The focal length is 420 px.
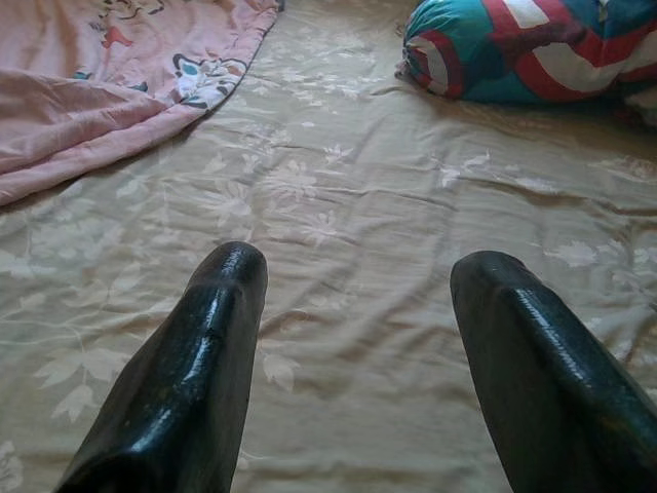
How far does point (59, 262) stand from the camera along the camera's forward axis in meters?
0.432

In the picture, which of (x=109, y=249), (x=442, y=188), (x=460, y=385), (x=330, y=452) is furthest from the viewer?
(x=442, y=188)

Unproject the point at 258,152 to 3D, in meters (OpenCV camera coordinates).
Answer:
(-0.106, -0.145, 0.630)

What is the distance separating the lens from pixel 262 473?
326mm

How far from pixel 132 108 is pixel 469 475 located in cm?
61.6

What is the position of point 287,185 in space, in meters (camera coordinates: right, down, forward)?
(-0.057, -0.088, 0.588)

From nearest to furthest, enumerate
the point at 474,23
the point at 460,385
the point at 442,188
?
the point at 460,385 < the point at 442,188 < the point at 474,23

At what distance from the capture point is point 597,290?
0.534m

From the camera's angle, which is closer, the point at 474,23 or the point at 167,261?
the point at 167,261

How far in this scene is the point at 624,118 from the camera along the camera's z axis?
33.94 inches

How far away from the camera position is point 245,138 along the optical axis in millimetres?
649

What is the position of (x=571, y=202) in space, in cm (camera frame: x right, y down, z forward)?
(39.8, -7.2, 66.4)

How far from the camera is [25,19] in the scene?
0.751 metres

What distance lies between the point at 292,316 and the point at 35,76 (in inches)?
18.70

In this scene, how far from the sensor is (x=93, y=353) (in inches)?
14.68

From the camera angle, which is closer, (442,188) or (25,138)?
(25,138)

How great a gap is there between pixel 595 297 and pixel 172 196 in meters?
0.561

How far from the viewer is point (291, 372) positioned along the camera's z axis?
390 mm

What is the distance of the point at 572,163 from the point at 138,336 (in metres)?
0.766

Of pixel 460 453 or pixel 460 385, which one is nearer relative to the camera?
pixel 460 453

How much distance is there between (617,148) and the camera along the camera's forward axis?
2.647 ft

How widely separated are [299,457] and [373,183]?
1.323 ft

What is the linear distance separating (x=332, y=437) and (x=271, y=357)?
9.2cm
